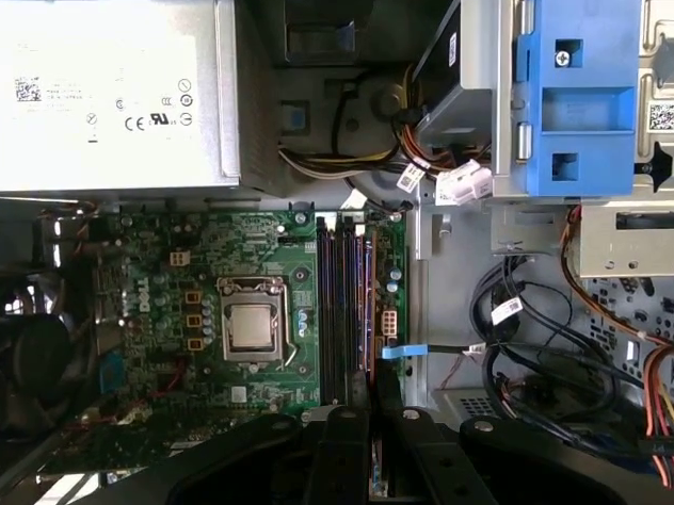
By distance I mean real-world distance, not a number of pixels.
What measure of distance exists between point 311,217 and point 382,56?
12.4cm

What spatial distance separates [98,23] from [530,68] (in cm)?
17.6

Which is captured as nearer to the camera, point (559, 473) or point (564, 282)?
point (559, 473)

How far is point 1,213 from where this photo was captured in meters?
0.23

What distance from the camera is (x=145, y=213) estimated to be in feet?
1.06

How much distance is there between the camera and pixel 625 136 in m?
0.16

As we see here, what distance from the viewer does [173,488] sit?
7.9 cm

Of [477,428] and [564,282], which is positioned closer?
[477,428]

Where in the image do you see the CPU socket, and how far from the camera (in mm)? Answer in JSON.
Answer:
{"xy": [253, 327], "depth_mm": 323}

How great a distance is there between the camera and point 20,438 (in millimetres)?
209

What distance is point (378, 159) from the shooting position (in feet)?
1.04

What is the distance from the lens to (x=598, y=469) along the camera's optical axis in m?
0.09

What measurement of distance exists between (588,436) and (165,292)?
1.007ft

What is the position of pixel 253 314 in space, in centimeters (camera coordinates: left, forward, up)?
(6.4, 32.2, -4.8)

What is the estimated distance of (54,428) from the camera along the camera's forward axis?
0.775ft

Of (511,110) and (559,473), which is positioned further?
(511,110)

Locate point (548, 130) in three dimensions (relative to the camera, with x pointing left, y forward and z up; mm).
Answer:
(-85, 168, 49)

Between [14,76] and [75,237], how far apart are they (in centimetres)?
13.4

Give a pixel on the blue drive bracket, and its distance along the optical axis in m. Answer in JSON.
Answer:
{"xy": [576, 94], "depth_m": 0.168}
